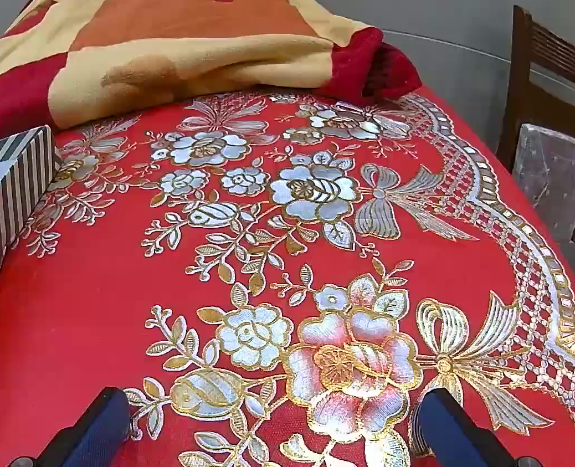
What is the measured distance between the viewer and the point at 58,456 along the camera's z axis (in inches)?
2.20

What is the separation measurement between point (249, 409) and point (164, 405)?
0.031m

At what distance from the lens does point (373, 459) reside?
0.092 metres

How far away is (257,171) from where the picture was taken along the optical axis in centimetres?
20.2

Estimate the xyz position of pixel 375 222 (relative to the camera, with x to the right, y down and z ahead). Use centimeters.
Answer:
(4.5, -0.6, 17.3)

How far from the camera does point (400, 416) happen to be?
0.103 meters

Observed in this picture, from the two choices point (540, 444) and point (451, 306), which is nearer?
point (540, 444)

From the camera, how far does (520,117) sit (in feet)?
1.766

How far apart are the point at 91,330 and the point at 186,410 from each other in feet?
0.187

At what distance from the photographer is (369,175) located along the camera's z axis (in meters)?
0.204

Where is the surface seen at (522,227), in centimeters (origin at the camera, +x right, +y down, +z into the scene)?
(14.8, -1.0, 18.0)

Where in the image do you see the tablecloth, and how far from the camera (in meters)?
(179, 345), 0.121 meters

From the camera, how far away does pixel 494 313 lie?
13.5 centimetres

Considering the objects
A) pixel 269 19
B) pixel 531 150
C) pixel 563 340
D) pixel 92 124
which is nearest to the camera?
pixel 563 340

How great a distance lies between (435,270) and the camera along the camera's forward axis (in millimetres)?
152

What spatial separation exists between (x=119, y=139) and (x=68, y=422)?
0.211 meters

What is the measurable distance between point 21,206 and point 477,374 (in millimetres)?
259
